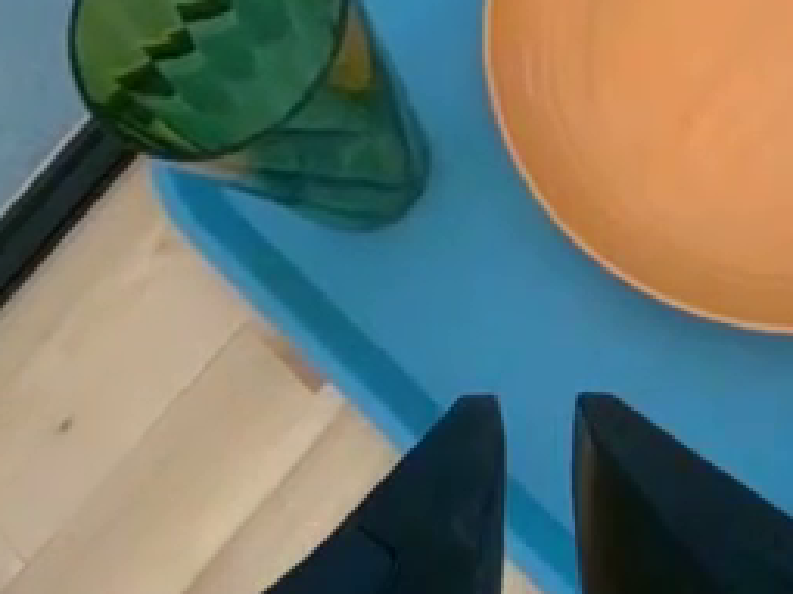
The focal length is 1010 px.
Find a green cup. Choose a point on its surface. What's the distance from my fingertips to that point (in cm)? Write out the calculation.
Where the fingertips would meet: pixel (528, 447), depth ≈ 11.0 cm
Green cup: pixel (234, 79), depth ≈ 36.2 cm
Forward = object depth - fingertip depth = 36.2 - 11.0 = 25.2 cm
Right of the fingertips ≈ -8.2 cm
Down from the fingertips ≈ -8.8 cm
Straight-line distance = √(forward² + right² + down²) = √(25.2² + (-8.2)² + (-8.8)²) = 27.9 cm
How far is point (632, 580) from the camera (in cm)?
8.2
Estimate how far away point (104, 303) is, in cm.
46.5
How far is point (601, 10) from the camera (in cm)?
42.1
